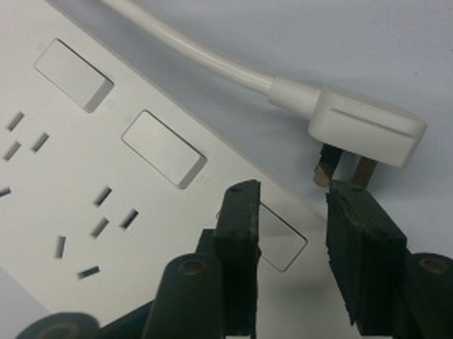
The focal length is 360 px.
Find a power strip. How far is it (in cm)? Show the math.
Location: (78, 175)
Edge pixels: (48, 306), (193, 121)
Size in the image = √((193 - 48)² + (306 - 121)²) = 235 px
Real size ≈ 8.2 cm
Depth = focal length · real size / size in the image = 360 · 8.2 / 235 = 12.6 cm
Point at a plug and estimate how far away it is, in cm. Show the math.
Location: (359, 124)
Edge pixels: (269, 91), (407, 160)
Size in the image = √((407 - 269)² + (160 - 91)²) = 154 px
Real size ≈ 5.2 cm
Depth = focal length · real size / size in the image = 360 · 5.2 / 154 = 12.2 cm
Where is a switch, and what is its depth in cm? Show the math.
Location: (63, 66)
Edge pixels: (62, 89), (85, 61)
Size in the image = √((85 - 62)² + (89 - 61)²) = 36 px
Real size ≈ 1.3 cm
Depth = focal length · real size / size in the image = 360 · 1.3 / 36 = 13.0 cm
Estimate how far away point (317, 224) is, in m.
0.118
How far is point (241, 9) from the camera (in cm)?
15.2
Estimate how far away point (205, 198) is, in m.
0.122
